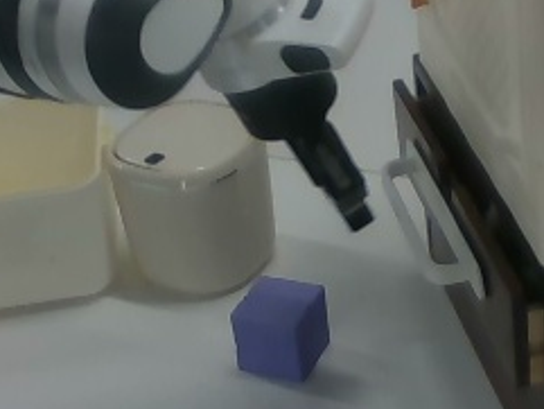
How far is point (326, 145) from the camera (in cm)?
96.1
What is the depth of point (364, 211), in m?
1.04
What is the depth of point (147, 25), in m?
0.80
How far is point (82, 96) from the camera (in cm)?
82.8
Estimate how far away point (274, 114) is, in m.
0.94
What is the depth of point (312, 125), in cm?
94.8
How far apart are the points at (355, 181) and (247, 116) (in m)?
0.09
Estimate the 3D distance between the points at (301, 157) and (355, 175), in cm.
4.8
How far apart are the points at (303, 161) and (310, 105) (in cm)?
5.8
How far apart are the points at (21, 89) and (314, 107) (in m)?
0.20
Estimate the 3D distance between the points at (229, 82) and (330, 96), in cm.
8.0
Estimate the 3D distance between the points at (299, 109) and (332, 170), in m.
0.05
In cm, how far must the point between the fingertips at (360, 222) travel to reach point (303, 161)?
9.6
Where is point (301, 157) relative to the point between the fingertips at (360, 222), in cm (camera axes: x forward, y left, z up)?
-7.7, 4.6, 4.6
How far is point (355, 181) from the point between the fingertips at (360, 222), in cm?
10.5
